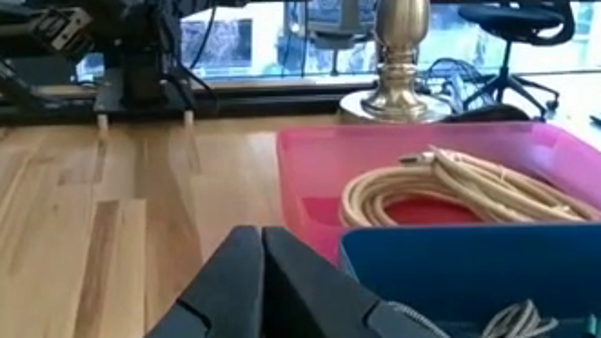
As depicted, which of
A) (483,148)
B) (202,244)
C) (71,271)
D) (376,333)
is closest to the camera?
(376,333)

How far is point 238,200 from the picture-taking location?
54.6cm

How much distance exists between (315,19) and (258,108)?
235.1 centimetres

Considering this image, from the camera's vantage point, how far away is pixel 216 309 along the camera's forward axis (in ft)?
0.236

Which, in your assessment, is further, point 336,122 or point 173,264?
point 336,122

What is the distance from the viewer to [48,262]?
1.403 ft

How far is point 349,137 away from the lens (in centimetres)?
55.6

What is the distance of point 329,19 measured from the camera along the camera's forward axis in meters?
2.998

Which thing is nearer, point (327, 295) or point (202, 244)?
point (327, 295)

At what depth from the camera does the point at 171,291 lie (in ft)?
1.346

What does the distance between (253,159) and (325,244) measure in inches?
11.05

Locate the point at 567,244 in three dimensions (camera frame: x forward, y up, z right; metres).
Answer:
(0.392, -0.046, 0.162)

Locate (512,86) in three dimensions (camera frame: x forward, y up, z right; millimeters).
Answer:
(3595, 479, 1200)

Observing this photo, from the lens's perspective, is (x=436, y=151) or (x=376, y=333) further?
(x=436, y=151)

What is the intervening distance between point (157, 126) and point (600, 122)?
126.22 inches

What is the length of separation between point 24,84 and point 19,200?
9.85 inches

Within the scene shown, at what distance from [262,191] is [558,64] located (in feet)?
12.624

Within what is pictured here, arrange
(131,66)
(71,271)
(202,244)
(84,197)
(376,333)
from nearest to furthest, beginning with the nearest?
1. (376,333)
2. (71,271)
3. (202,244)
4. (84,197)
5. (131,66)

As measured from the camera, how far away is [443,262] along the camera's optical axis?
1.261ft

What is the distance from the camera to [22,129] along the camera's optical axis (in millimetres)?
676

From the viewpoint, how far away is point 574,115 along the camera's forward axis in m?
3.484

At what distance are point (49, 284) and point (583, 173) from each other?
1.446 ft

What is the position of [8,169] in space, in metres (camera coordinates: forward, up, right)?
(0.571, -0.002, -0.301)
